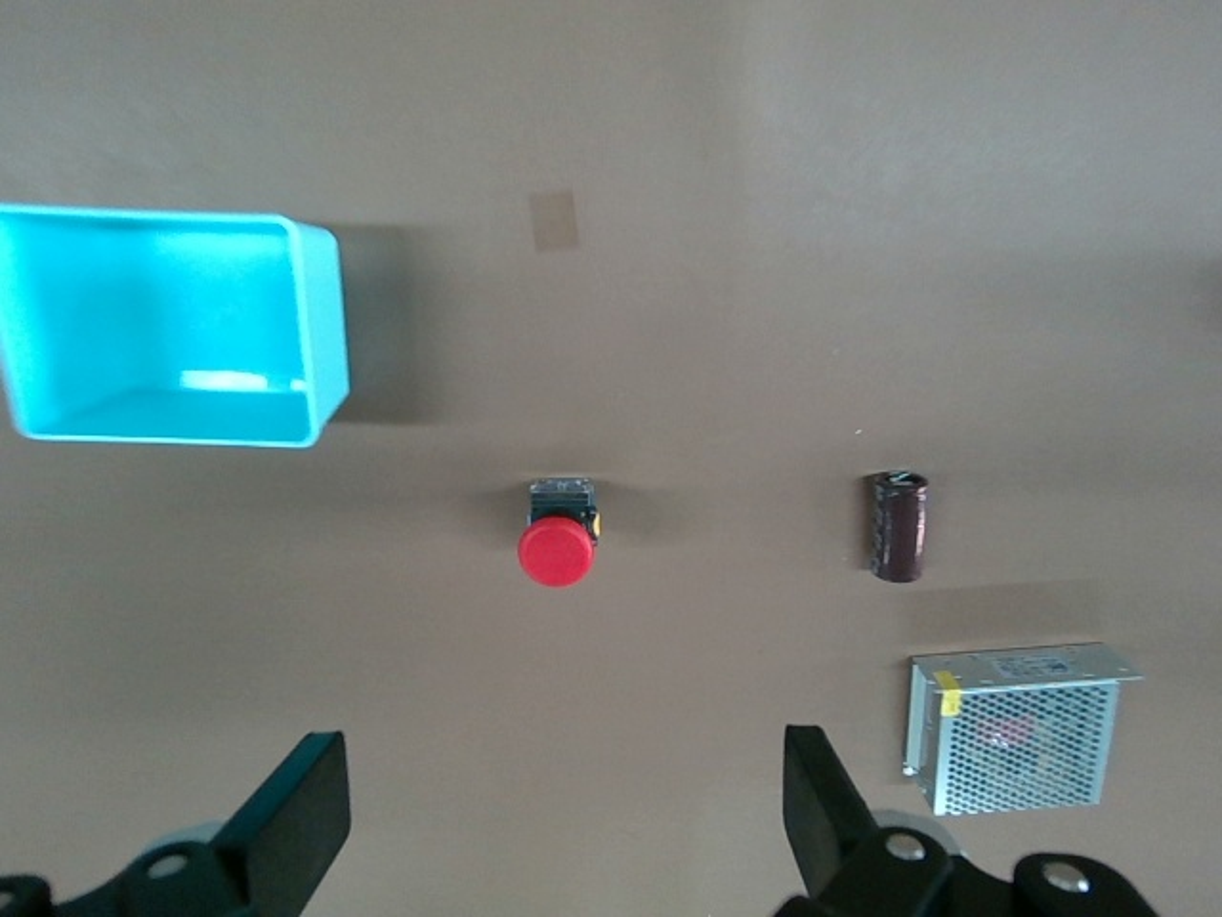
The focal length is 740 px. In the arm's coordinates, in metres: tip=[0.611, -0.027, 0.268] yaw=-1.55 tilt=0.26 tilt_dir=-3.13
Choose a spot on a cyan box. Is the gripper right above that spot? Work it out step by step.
Cyan box: at (172, 325)
Going straight down, the gripper lands at: (598, 408)
Gap right in the picture ≈ -0.240 m
Gap up in the picture ≈ 0.055 m
Picture right, in the arm's axes = (cos(yaw), sin(yaw)) = (cos(-1.55), sin(-1.55)) = (0.021, -1.000)
Picture up, in the arm's axes = (-sin(yaw), cos(yaw)) = (1.000, 0.021)
Move = gap right × picture right + gap up × picture up = -0.240 × (0.021, -1.000) + 0.055 × (1.000, 0.021) = (0.050, 0.241) m
New position = tip + move = (0.611, -0.027) + (0.050, 0.241) = (0.661, 0.214) m
Length of the move = √(0.050² + 0.241²) = 0.246 m
Lined up (within 0.02 m)? 0.246 ≥ 0.02, so no
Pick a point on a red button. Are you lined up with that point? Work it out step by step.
Red button: at (556, 537)
Going straight down, the gripper lands at: (598, 408)
Gap right in the picture ≈ -0.022 m
Gap up in the picture ≈ -0.050 m
Picture right, in the arm's axes = (cos(yaw), sin(yaw)) = (cos(-1.55), sin(-1.55)) = (0.021, -1.000)
Picture up, in the arm's axes = (-sin(yaw), cos(yaw)) = (1.000, 0.021)
Move = gap right × picture right + gap up × picture up = -0.022 × (0.021, -1.000) + (-0.050) × (1.000, 0.021) = (-0.050, 0.021) m
New position = tip + move = (0.611, -0.027) + (-0.050, 0.021) = (0.561, -0.006) m
Length of the move = √((-0.050)² + 0.021²) = 0.054 m
Lined up (within 0.02 m)? 0.054 ≥ 0.02, so no
